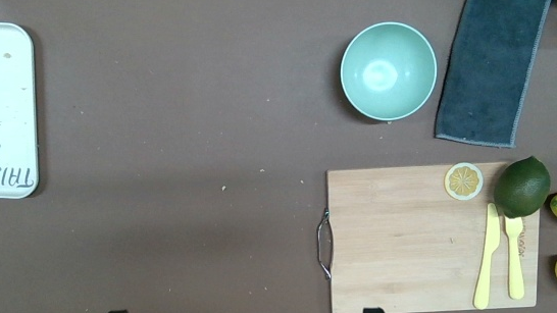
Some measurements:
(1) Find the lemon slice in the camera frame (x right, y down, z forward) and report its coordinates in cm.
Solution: (28.8, 1.4, 59.9)
